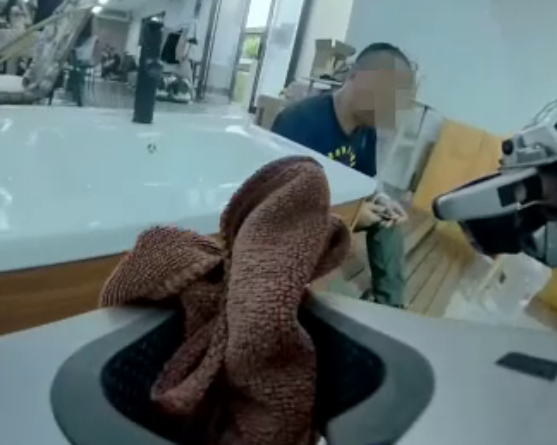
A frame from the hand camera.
- How far are point (415,234) and point (286,346) from each other?
a. 202.2 centimeters
b. 488.2 centimeters
c. 758.6 centimeters
d. 314.2 centimeters
- a.
- Point (437,110) is how far from the camera?
a. 843.5 centimeters
b. 204.2 centimeters
c. 1714.1 centimeters
d. 415.0 centimeters
- b.
- Tell me by how much point (102,114) is farther from the camera than point (286,346).
a. 84.7 centimeters
b. 33.8 centimeters
c. 53.5 centimeters
- b.
